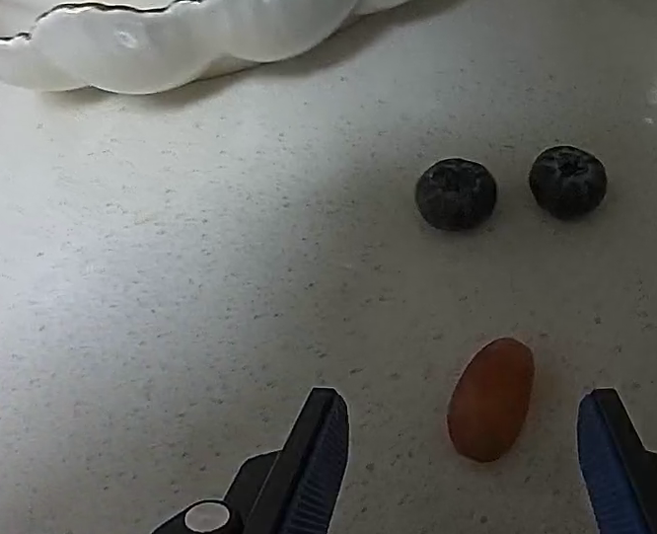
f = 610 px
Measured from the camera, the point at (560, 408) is 136 mm away.
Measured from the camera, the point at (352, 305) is 164 mm away.
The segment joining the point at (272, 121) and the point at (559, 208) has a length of 103 mm.
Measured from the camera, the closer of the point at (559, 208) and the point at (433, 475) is the point at (433, 475).
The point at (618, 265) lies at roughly 153 mm from the camera.
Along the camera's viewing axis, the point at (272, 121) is 208 mm out.
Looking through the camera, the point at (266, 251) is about 179 mm away.
